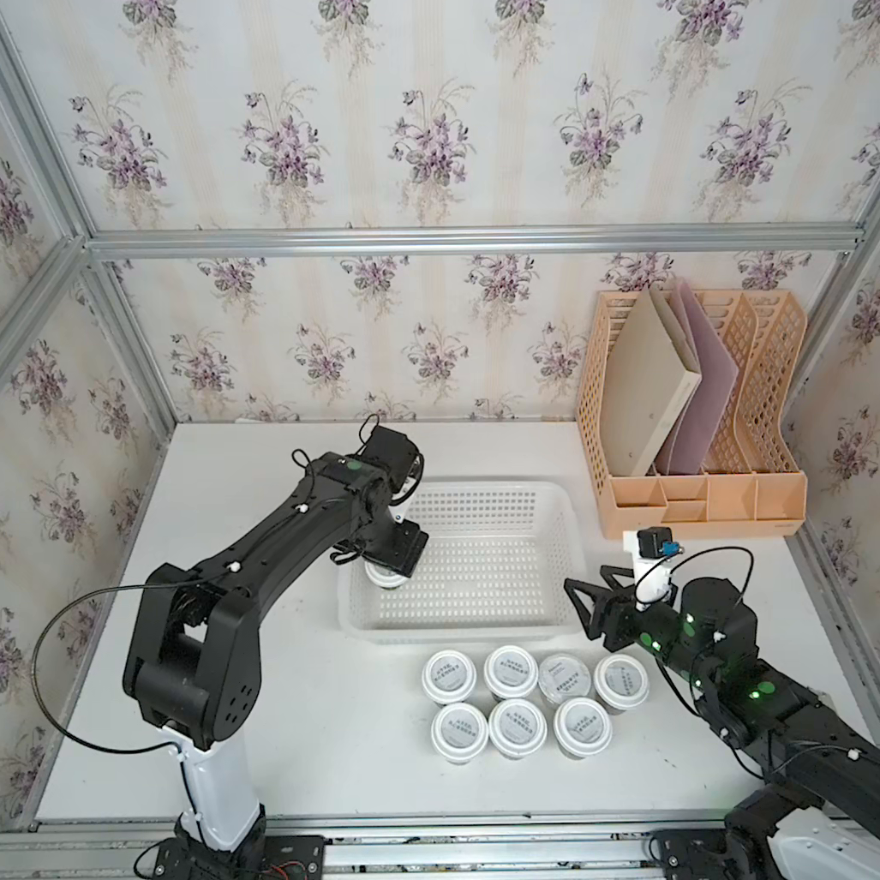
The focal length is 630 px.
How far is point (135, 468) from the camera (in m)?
1.15
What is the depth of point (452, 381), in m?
1.21
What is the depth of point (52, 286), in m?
0.85
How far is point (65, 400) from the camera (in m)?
0.95
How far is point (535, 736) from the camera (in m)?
0.78
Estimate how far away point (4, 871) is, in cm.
75.8
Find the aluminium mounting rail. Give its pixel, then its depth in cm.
(792, 876), 62.2 cm
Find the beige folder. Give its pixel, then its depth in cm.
(649, 357), 99.4 cm
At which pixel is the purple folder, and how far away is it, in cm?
(685, 444), 105.4 cm
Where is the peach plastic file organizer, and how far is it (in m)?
(682, 396), 0.901 m
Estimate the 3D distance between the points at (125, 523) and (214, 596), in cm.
72.1
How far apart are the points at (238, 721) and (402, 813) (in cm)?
37.3
